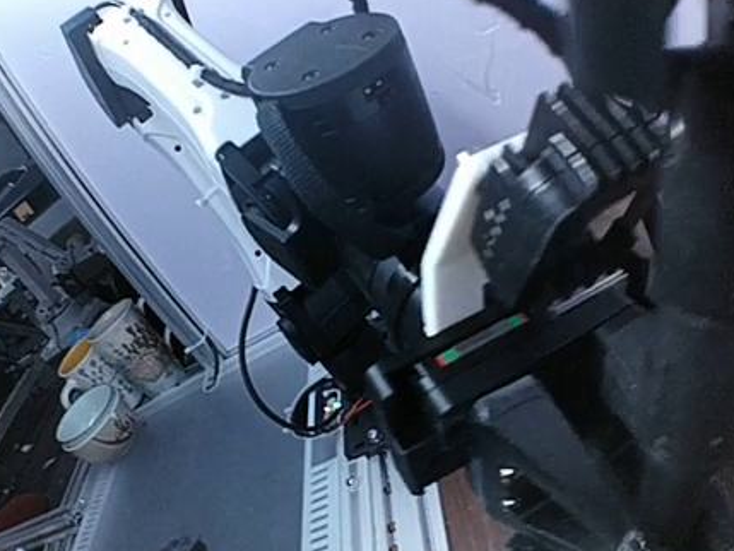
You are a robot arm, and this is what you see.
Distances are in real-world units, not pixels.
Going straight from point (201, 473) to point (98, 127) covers 43 centimeters.
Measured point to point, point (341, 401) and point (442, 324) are 43 centimeters apart.
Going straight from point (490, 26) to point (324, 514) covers 55 centimeters.
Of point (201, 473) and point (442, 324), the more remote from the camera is point (201, 473).
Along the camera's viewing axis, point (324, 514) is 47 centimeters out.
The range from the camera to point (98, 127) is 65 centimeters.
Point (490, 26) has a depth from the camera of 62 centimeters.
